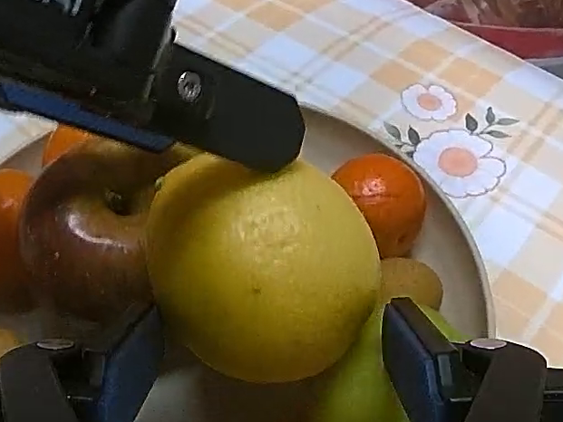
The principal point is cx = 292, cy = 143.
Input: Where in 3D space is the lemon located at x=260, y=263, relative to the camera? Use the camera axes x right, y down, z forward and give the answer in centimetres.
Output: [-0.2, 2.1, 12.7]
